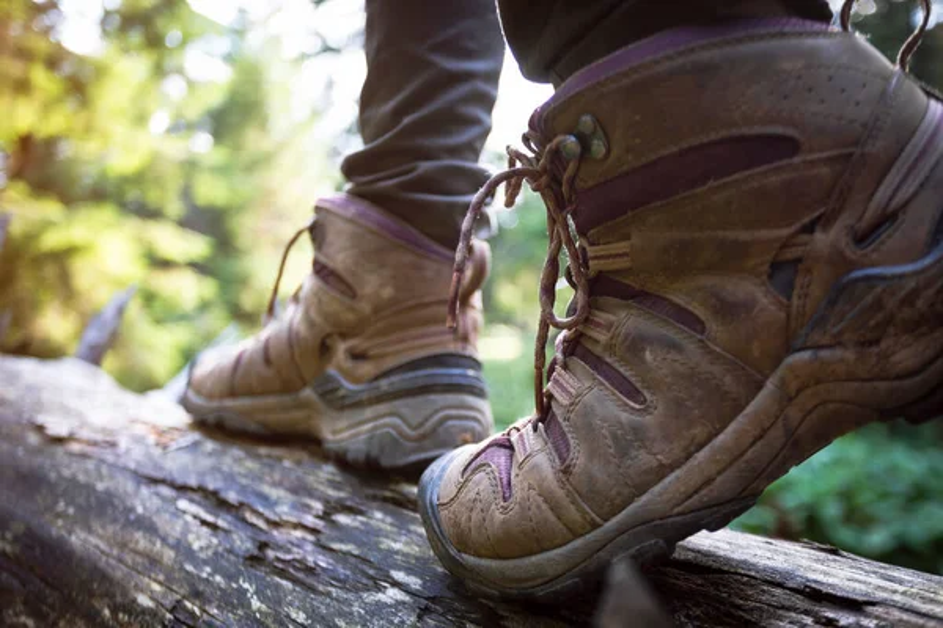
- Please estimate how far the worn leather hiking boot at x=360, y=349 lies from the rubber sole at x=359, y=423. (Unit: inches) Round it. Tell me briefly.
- About 2 inches, straight-line.
